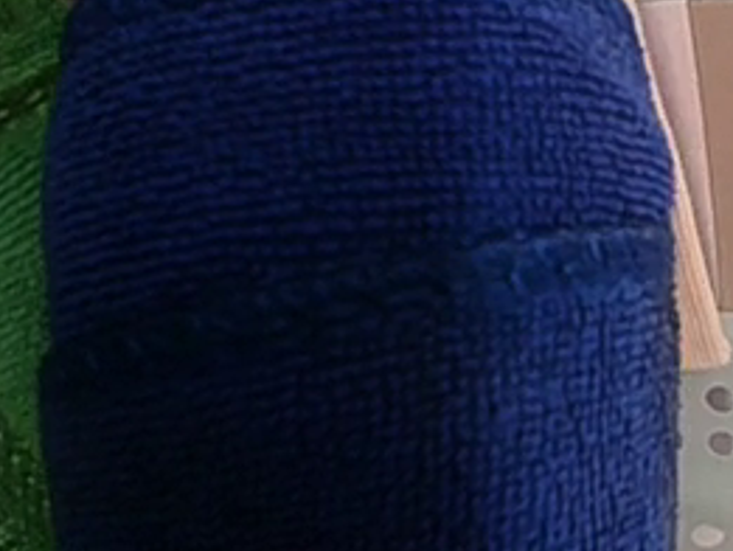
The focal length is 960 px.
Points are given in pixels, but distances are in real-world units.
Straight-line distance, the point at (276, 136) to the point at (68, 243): 1.7 centimeters.
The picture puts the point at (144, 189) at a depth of 6.3 centimeters.
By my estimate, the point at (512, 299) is 6.1 centimeters from the camera.
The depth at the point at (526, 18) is 6.4 centimeters.
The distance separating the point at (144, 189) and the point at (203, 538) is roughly 2.4 centimeters.
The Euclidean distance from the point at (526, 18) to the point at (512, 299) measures 2.0 centimeters.
